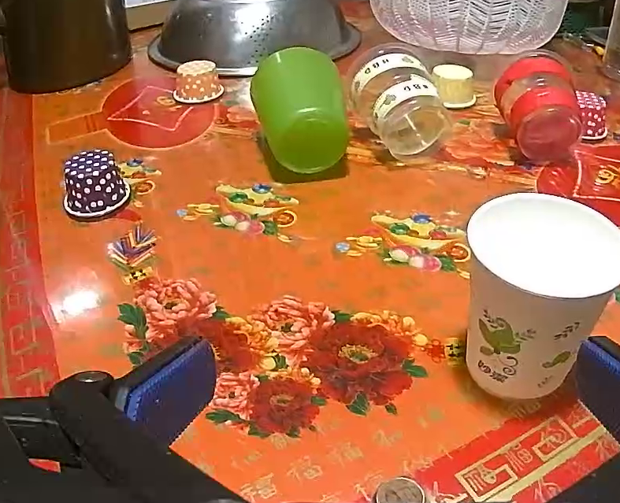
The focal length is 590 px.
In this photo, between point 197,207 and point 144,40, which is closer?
point 197,207

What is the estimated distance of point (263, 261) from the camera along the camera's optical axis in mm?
346

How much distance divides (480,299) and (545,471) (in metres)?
0.084

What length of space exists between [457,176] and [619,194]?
0.412 ft

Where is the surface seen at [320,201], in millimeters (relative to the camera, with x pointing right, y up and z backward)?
(7, 34, -395)

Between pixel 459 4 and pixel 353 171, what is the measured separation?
241mm

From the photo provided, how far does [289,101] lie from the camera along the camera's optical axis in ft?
1.278

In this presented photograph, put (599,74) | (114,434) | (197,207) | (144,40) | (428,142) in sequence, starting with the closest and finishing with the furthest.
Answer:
(114,434), (197,207), (428,142), (599,74), (144,40)

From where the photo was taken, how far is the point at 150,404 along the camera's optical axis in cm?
10.9

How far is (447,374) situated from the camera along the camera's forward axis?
0.275 metres

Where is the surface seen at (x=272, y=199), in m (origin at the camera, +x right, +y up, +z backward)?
(-0.026, 0.035, -0.396)

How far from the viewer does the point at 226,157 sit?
1.456ft

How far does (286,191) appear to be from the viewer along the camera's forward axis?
406 mm

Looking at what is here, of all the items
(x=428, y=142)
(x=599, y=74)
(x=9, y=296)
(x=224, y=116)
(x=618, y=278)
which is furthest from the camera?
(x=599, y=74)

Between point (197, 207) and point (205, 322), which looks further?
point (197, 207)

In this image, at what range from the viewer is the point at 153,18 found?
2.351 ft

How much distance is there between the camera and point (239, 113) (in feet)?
1.656

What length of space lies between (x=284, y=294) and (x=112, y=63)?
408 millimetres

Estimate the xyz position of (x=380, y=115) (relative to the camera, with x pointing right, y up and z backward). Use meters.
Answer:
(0.049, 0.096, -0.406)

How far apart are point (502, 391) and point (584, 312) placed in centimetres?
6.3

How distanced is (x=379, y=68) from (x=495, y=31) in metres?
0.206

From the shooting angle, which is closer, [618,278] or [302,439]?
[618,278]

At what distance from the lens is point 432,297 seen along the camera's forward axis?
12.56 inches
